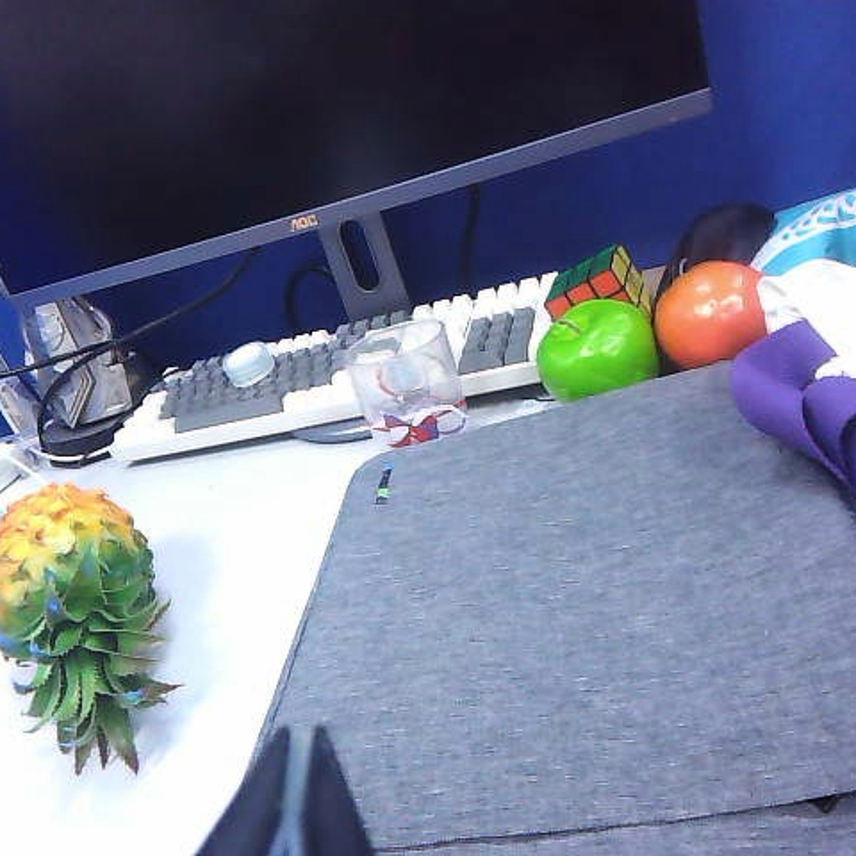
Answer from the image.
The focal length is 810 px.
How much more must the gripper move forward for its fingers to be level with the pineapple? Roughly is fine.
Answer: 0.26 m
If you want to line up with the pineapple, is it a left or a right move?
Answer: left
